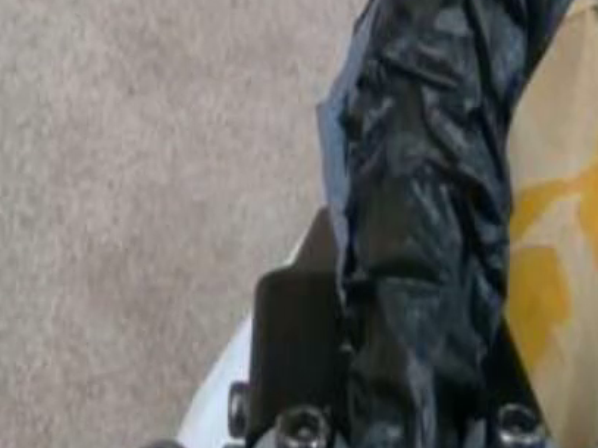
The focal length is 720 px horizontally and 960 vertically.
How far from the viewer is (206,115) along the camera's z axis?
570 mm

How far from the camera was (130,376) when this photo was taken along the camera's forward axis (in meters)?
0.466

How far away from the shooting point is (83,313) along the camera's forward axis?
46.6 cm

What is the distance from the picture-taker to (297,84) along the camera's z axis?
0.628 m

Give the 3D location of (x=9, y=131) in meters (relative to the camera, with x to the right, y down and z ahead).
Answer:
(-0.197, -0.047, 0.486)

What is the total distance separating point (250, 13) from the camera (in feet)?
2.070

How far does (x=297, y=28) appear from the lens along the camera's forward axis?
65.3 centimetres

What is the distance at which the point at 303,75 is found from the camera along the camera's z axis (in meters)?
0.636

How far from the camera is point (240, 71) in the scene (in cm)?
60.2

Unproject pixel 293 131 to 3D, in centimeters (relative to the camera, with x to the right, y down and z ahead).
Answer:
(-0.5, -5.8, 60.6)

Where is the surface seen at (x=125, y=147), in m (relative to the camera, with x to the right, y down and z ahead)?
(-0.127, -0.042, 0.525)

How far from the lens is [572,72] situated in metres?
0.147
